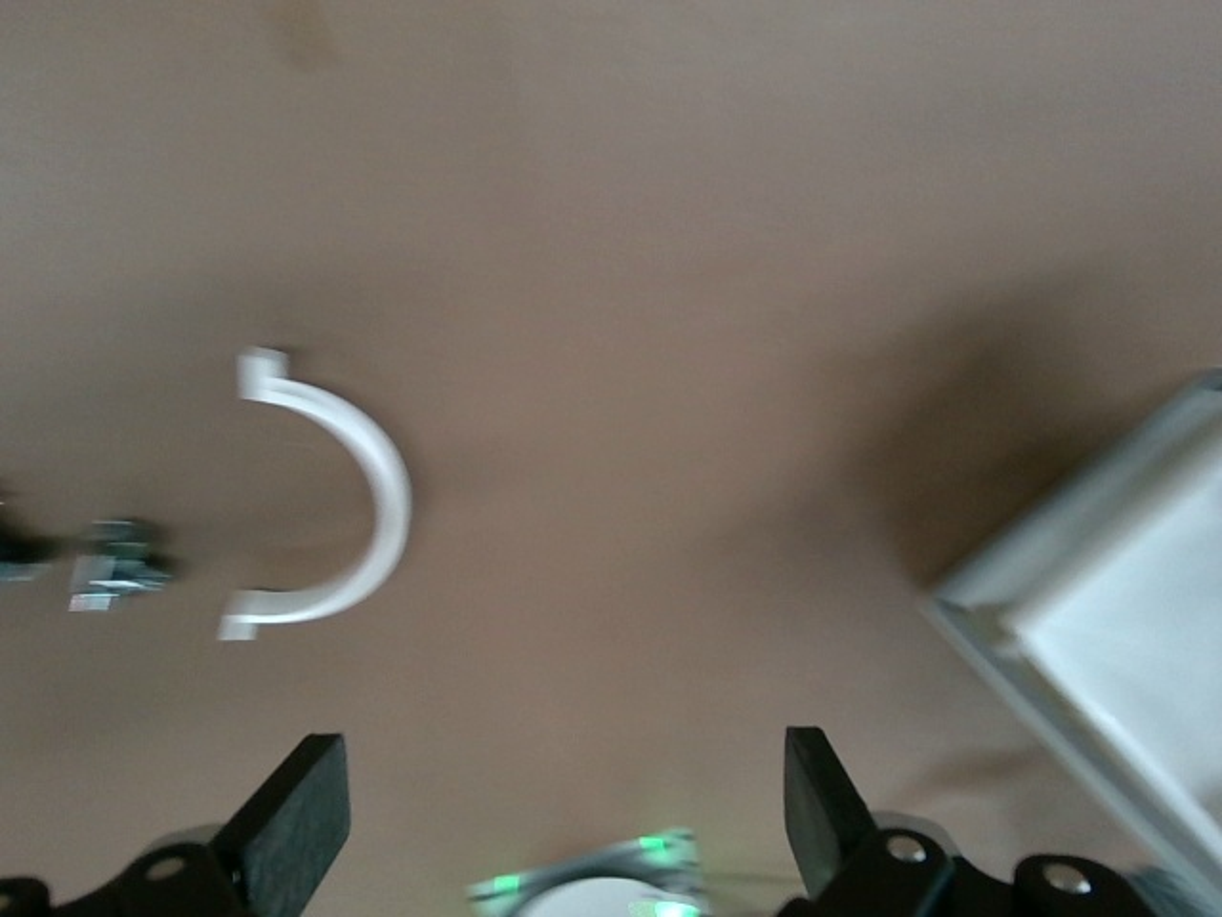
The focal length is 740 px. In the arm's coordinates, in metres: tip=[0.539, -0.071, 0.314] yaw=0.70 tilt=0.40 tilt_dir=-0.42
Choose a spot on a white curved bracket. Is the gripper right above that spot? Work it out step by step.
White curved bracket: pixel (264, 381)
Spot straight below the gripper: (502, 347)
Error right in the image ≈ -0.138 m
Error up in the image ≈ -0.008 m
Image right, in the arm's axes = (cos(yaw), sin(yaw)) = (cos(0.70), sin(0.70)) = (0.765, 0.644)
Image up, in the arm's axes = (-sin(yaw), cos(yaw)) = (-0.644, 0.765)
Move = error right * image right + error up * image up = -0.138 * (0.765, 0.644) + (-0.008) * (-0.644, 0.765) = (-0.100, -0.095) m
New position = tip + move = (0.539, -0.071) + (-0.100, -0.095) = (0.439, -0.166) m
Distance to move = sqrt((-0.100)^2 + (-0.095)^2) = 0.138 m
Lined up (within 0.02 m)? 0.138 >= 0.02, so no
